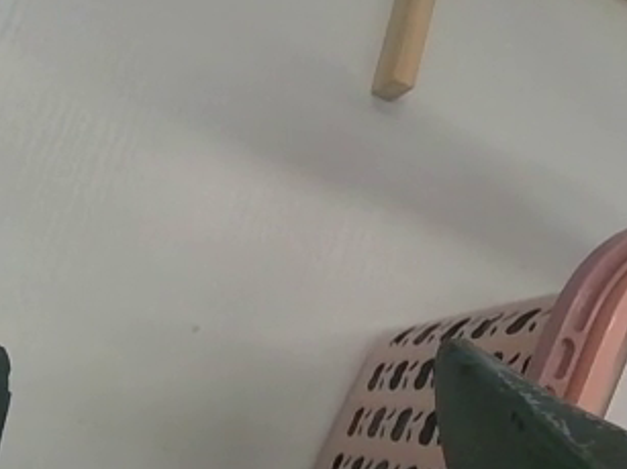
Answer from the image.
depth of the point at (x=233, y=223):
367 mm
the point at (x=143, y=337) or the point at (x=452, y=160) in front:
the point at (x=143, y=337)
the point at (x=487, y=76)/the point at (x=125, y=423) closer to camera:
the point at (x=125, y=423)
